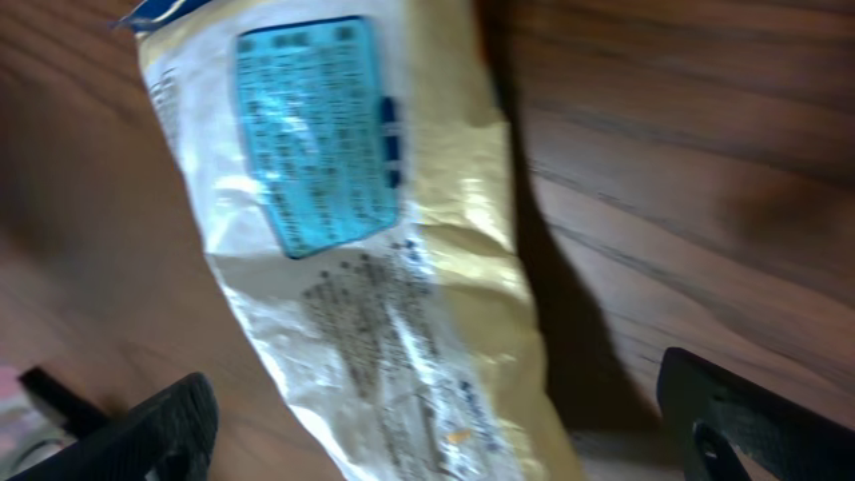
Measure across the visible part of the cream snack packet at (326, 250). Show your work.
Actual size ≈ 8.7 cm
Opposite edges: (217, 282), (510, 197)
Size in the image = √((510 - 217)² + (282 - 197)²) = 305 px
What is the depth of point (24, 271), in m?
0.380
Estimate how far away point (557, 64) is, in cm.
11.1
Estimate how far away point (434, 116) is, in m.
0.106
